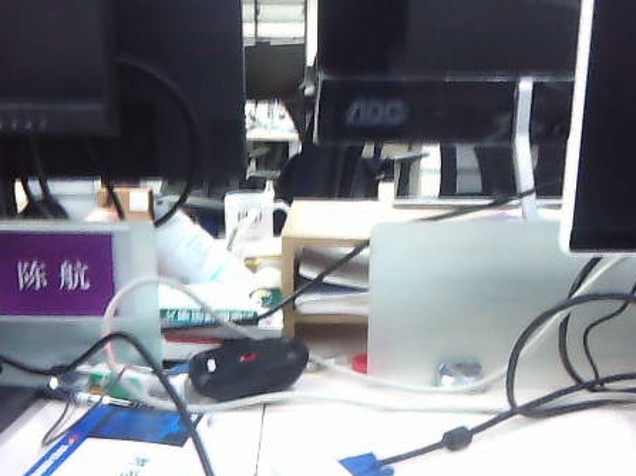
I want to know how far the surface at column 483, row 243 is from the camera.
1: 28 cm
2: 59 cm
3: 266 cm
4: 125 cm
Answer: 2
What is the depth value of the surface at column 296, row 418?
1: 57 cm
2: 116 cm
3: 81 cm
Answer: 1
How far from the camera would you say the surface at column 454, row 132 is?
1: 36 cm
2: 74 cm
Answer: 2
